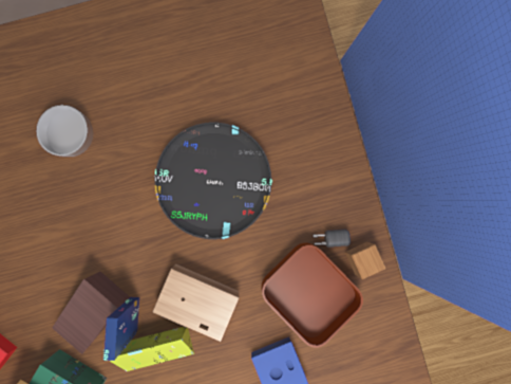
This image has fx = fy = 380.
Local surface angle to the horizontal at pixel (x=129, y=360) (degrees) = 53
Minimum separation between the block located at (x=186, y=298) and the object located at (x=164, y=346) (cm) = 1.3
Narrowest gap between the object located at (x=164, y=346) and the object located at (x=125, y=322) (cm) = 1.0
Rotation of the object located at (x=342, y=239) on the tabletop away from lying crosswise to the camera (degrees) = 4
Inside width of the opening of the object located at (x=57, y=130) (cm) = 7.4
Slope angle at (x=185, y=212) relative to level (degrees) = 1
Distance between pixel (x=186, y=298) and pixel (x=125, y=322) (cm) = 9.0
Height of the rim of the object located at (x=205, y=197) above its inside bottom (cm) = 1.1
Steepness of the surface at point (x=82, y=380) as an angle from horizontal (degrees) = 90
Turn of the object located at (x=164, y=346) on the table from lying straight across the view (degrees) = 14
